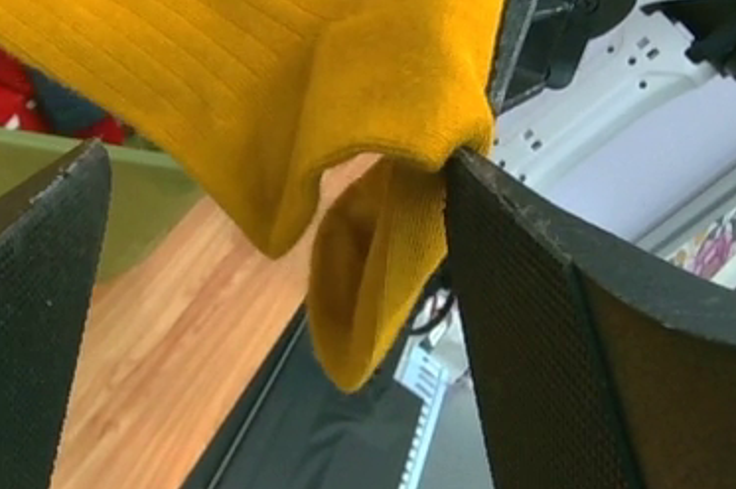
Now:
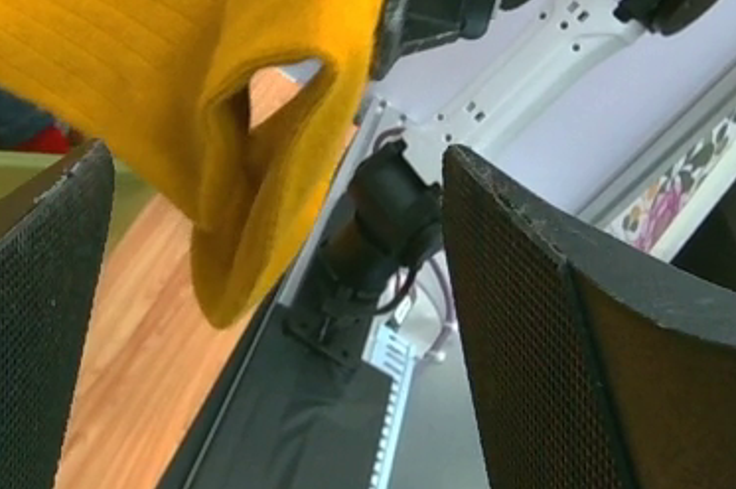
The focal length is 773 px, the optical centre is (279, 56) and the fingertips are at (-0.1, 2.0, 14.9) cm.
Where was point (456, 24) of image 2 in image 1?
[542, 75]
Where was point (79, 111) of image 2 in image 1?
[163, 130]
